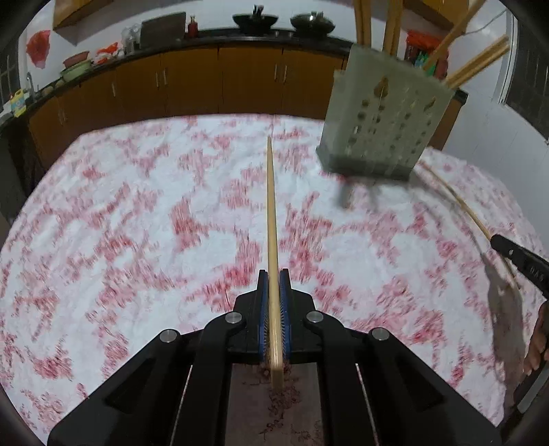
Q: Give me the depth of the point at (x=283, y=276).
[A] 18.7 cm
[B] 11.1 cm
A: B
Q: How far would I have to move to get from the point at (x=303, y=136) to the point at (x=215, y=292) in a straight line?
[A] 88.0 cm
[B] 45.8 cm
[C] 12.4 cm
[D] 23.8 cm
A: D
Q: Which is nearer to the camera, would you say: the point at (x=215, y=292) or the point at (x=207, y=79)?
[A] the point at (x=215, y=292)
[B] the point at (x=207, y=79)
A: A
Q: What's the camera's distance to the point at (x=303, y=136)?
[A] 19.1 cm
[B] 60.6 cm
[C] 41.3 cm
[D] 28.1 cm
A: D
